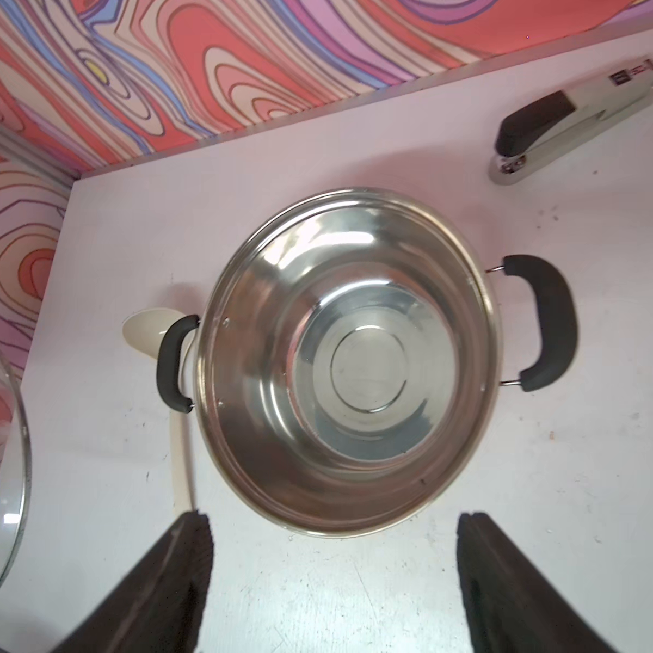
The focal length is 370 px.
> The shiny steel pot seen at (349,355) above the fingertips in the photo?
yes
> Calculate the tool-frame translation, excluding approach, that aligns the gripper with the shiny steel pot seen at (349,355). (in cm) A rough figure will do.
1 to the right / 12 down
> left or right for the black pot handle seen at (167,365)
left
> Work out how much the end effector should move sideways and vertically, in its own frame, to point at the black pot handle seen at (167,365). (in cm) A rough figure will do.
17 to the left / 10 down
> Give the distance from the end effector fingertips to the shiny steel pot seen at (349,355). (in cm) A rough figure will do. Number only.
32
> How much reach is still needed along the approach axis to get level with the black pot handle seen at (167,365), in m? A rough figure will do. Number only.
0.23
